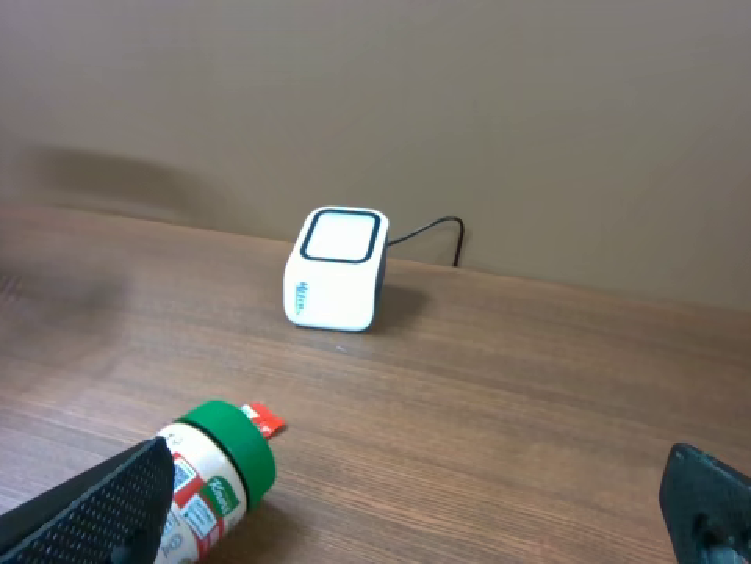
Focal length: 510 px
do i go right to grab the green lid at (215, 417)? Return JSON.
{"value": false}
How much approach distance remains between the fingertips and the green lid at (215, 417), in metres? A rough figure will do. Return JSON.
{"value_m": 0.14}
